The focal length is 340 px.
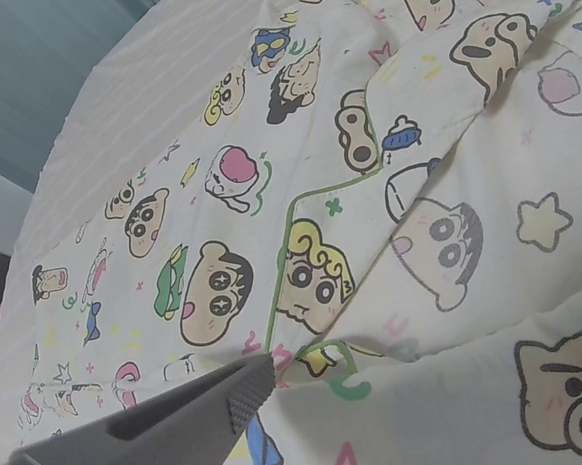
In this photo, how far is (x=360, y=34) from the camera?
166mm

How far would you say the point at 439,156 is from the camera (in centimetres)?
12.6

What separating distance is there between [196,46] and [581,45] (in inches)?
18.18

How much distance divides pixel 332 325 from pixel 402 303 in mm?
33

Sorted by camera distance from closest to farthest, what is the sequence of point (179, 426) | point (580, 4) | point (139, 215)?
point (179, 426) → point (580, 4) → point (139, 215)

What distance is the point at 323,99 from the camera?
0.552 ft

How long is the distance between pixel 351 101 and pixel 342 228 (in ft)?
0.21

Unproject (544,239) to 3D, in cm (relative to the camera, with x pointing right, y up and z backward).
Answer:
(8.7, -0.5, -9.6)

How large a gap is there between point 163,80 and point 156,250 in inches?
11.81

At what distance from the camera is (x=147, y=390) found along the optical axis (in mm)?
182

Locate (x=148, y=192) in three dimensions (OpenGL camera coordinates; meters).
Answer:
(-0.129, 0.033, -0.315)

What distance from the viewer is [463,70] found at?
4.81 inches

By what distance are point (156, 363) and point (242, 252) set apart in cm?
9.1

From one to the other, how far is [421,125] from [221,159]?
13.5 centimetres

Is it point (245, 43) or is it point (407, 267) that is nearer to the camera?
point (407, 267)

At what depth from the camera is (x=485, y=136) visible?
0.12 meters

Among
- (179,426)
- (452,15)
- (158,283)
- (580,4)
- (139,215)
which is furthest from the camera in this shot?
(139,215)

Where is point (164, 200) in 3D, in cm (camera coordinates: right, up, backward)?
(-10.5, 2.4, -28.9)

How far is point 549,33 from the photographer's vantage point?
4.20 inches

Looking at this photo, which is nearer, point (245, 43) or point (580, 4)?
point (580, 4)

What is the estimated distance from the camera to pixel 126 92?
0.58m

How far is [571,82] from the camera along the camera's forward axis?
9.8cm

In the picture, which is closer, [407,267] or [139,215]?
[407,267]
